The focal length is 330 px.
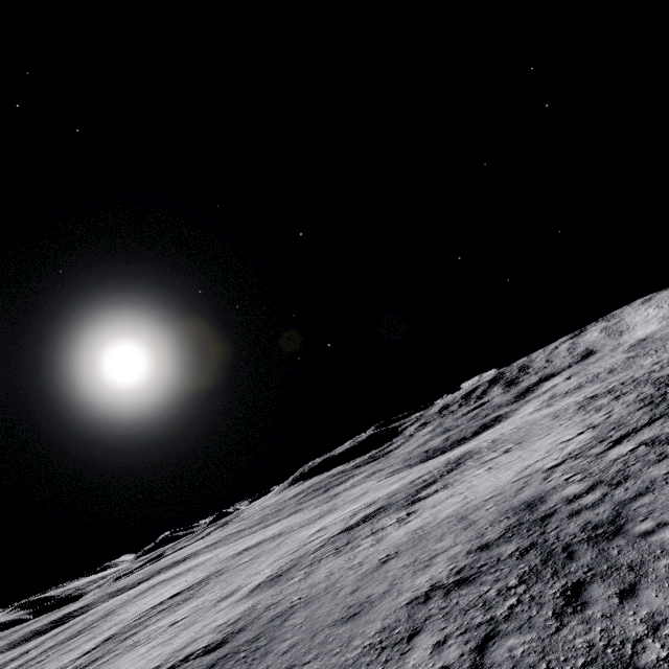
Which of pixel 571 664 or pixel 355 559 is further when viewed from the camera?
pixel 355 559

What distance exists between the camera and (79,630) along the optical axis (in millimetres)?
38844

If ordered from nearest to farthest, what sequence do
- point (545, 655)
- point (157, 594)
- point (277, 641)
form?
point (545, 655), point (277, 641), point (157, 594)

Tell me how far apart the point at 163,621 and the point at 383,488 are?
2174 cm

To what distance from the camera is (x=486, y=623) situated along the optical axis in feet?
25.3

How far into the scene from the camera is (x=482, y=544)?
11430 millimetres

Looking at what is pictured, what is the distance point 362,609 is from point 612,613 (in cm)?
740

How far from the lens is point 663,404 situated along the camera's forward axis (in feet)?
56.2

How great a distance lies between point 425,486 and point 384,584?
14.8 meters

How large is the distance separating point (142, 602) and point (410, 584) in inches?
1626

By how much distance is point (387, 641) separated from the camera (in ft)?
29.0

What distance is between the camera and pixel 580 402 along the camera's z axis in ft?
102

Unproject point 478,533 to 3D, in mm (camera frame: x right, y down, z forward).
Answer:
(5324, 7376, 12391)

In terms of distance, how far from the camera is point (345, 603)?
12.1m

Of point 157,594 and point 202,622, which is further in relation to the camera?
point 157,594

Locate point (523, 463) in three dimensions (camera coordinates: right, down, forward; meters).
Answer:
(10.52, 7.20, 18.66)

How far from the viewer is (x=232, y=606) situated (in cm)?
1881

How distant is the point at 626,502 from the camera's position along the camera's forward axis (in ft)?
31.7

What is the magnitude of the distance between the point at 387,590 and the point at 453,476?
14.9 meters

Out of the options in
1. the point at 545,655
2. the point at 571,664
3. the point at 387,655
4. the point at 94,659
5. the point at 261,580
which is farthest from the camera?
the point at 94,659

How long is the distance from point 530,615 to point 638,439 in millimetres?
10765

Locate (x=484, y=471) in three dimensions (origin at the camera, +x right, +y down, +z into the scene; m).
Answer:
(9.47, 8.68, 21.12)
